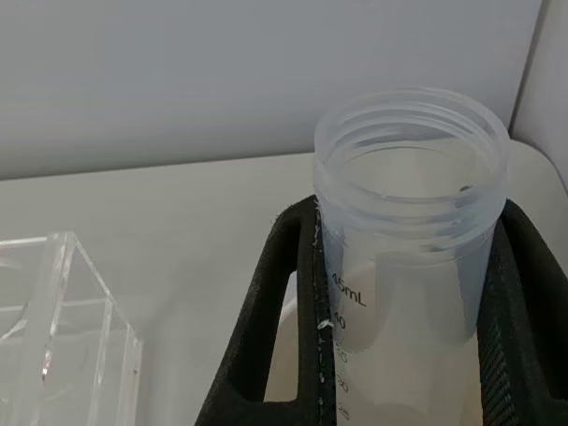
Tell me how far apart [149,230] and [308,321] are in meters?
0.20

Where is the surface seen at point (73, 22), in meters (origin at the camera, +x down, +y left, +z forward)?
(-0.080, 0.087, 0.270)

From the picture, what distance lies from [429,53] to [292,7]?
0.230 feet

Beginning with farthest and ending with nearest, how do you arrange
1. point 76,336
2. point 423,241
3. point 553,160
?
point 553,160 > point 76,336 > point 423,241

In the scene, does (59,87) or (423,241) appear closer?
(423,241)

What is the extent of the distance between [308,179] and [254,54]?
0.207 feet

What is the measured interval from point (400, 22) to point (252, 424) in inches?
9.25

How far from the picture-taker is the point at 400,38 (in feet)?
0.93

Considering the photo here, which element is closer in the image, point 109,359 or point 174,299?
point 109,359

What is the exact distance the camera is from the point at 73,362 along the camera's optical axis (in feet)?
0.76

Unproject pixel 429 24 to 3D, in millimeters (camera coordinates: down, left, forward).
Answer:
(-86, -67, 278)

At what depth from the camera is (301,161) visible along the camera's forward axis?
12.23 inches

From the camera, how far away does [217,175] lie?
31.0cm

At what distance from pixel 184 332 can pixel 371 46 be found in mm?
154

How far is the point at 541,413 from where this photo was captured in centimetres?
7.5

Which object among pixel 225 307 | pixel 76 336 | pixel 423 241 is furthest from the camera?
pixel 225 307

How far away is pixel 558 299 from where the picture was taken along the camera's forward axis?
9.5 cm

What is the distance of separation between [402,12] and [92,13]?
0.13m

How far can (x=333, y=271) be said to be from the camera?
4.50 inches

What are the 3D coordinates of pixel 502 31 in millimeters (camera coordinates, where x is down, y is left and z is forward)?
(-86, -103, 281)

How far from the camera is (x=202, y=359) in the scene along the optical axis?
245mm

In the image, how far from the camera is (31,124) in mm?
309

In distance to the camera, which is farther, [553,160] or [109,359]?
[553,160]
